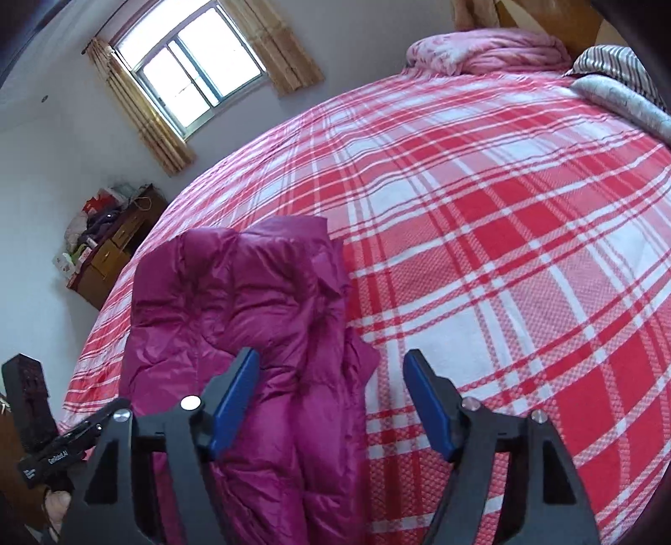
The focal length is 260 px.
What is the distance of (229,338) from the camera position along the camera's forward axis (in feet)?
0.483

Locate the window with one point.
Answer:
(197, 67)

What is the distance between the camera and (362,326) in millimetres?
169

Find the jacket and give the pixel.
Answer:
(247, 318)

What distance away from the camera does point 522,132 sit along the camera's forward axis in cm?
19.5

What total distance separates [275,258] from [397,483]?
0.149 metres

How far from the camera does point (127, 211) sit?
66.68 inches

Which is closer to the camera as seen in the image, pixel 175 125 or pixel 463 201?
pixel 463 201

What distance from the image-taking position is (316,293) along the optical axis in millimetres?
156

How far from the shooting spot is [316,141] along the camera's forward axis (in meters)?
0.485

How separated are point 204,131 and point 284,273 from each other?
7.565 feet

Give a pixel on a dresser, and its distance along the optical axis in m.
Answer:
[117,247], 1.555 m

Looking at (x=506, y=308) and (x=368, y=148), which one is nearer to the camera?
(x=506, y=308)

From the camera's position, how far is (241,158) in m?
0.830

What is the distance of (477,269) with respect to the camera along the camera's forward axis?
0.482 feet

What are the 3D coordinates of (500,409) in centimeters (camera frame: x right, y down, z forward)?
(8.1, 5.8, 9.1)

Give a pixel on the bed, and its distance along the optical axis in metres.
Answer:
[503, 218], 0.156 metres

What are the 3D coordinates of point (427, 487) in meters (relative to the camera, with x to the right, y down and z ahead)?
(0.047, 0.097, 0.088)

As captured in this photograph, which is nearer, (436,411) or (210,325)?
(436,411)

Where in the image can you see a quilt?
[482, 52]

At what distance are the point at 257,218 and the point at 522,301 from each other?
0.341 m

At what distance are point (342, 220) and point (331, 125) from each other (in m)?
0.418
